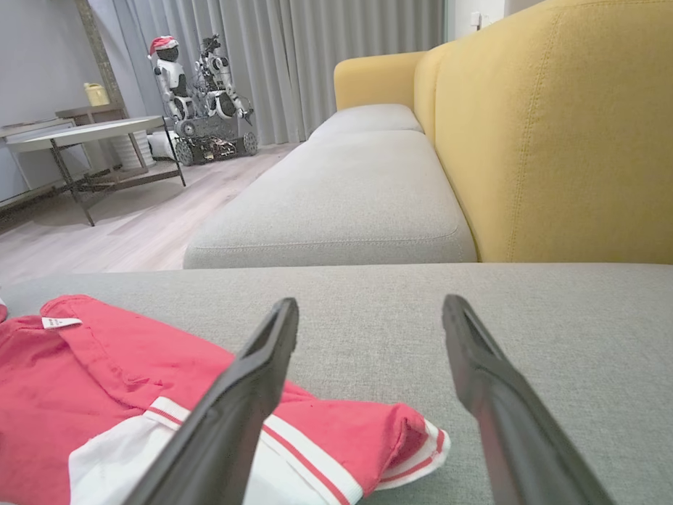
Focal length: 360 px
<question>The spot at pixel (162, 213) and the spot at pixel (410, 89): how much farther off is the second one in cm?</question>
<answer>About 55.6 cm.</answer>
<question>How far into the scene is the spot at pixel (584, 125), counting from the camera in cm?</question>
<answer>About 44.6 cm.</answer>
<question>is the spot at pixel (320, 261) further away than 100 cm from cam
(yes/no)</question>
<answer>No.</answer>
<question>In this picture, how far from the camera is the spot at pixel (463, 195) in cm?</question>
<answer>About 79.0 cm.</answer>
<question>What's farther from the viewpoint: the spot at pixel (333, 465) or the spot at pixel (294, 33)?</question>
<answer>The spot at pixel (294, 33).</answer>
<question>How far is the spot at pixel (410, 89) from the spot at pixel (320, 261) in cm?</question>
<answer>About 238.6 cm.</answer>
